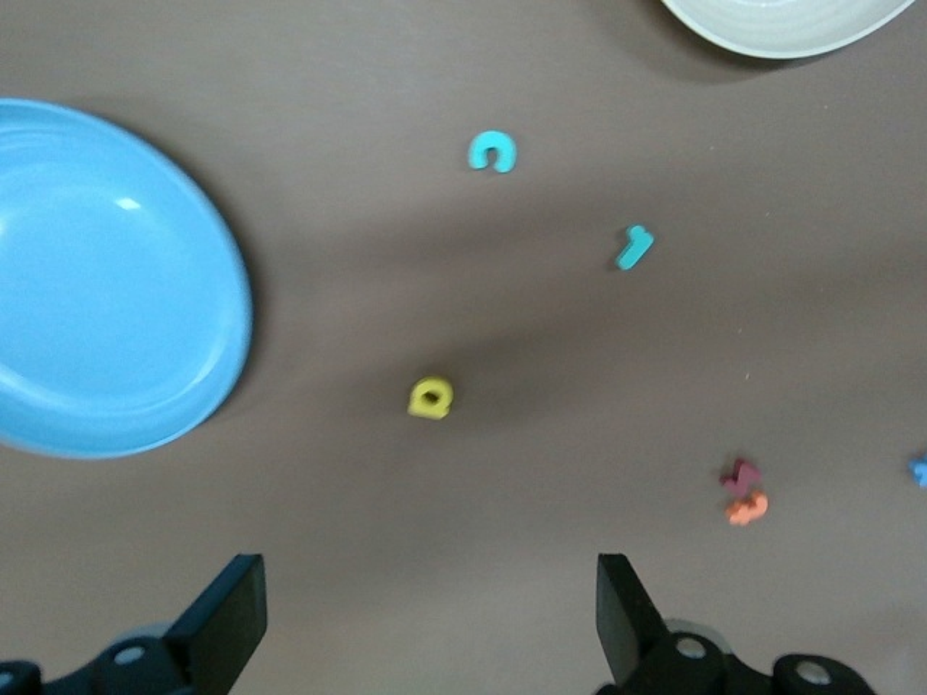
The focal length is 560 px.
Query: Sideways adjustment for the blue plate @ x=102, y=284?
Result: My estimate is 0.199 meters left.
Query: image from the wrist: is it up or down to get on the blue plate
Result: Shift up, then it points at the blue plate.
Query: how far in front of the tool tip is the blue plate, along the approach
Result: 0.161 meters from the fingertips.
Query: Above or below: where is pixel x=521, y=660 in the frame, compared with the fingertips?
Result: Pixel x=521, y=660 appears below the fingertips in the frame.
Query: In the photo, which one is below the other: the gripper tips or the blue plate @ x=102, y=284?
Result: The gripper tips appear below the blue plate @ x=102, y=284 in the photo.
